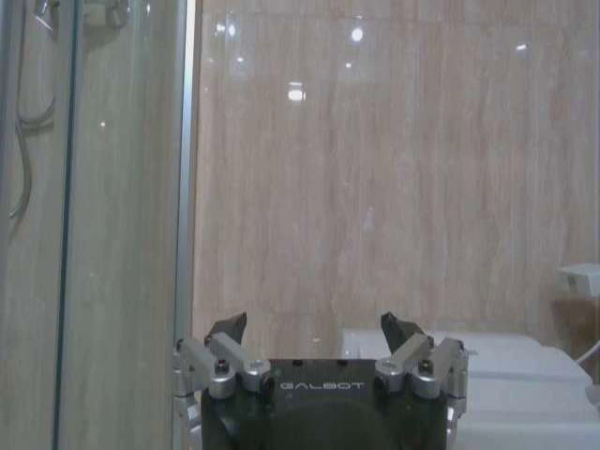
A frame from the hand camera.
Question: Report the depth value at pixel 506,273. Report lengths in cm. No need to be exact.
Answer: I'd estimate 76 cm.

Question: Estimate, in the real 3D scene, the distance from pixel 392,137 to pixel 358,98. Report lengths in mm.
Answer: I'd say 115 mm.

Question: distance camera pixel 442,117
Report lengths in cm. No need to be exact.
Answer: 79 cm, roughly.

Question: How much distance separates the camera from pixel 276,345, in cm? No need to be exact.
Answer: That's 74 cm.

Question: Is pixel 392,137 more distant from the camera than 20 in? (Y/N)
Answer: Y.

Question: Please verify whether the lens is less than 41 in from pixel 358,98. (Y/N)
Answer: Y.

